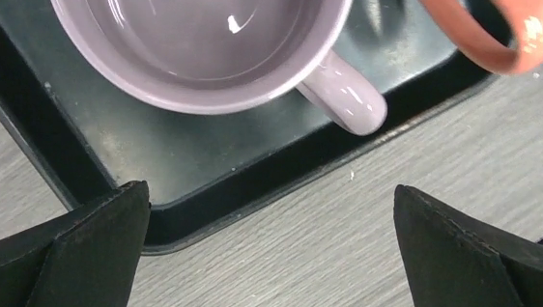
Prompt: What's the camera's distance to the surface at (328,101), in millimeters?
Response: 147 millimeters or so.

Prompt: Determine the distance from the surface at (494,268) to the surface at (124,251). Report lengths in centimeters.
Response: ~10.1 centimeters

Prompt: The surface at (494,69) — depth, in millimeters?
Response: It's about 163 millimeters away.

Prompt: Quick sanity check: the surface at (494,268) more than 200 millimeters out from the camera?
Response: Nope.

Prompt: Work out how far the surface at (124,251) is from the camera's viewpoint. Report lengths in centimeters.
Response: I'd estimate 12.9 centimeters.

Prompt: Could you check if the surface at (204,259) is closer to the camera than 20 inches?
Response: Yep.

